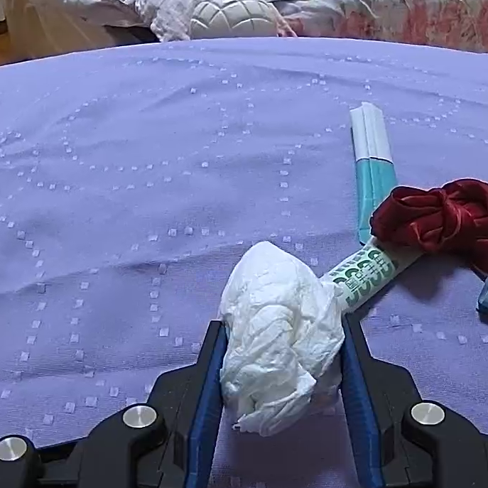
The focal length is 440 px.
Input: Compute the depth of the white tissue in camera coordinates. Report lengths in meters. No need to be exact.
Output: 0.10
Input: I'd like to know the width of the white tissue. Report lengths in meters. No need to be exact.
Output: 0.03
